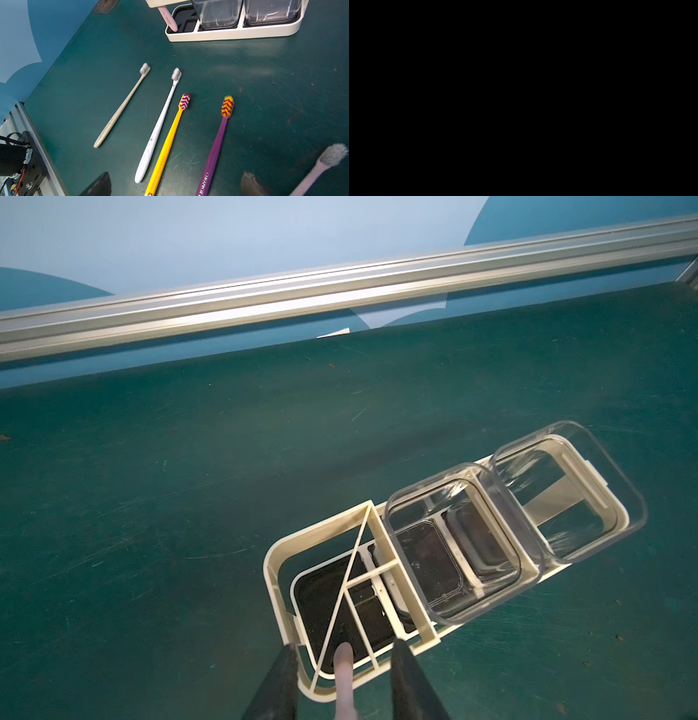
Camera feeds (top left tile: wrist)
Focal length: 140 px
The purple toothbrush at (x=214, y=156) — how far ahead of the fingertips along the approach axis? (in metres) about 0.073 m
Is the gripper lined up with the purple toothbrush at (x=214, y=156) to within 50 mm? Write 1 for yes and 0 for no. 0
